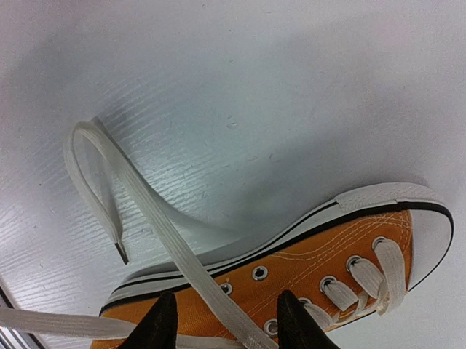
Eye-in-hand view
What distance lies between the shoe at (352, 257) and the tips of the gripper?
63 mm
